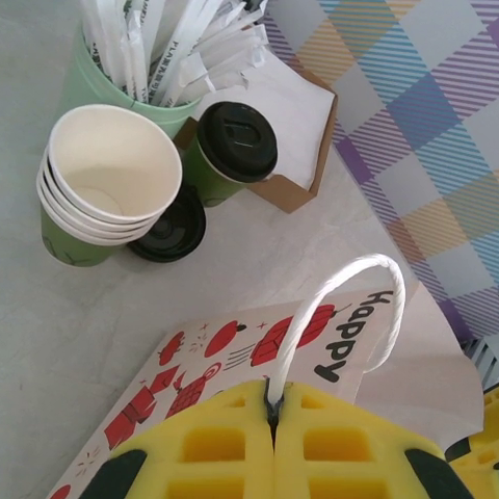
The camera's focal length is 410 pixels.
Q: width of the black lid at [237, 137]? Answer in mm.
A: 87 mm
